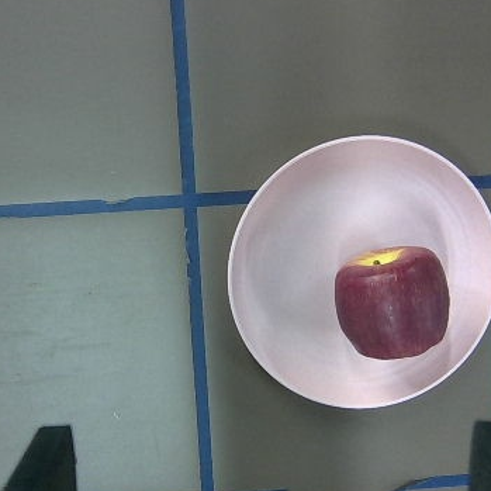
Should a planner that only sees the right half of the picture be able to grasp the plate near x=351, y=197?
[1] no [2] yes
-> 2
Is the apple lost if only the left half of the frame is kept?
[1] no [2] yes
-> 2
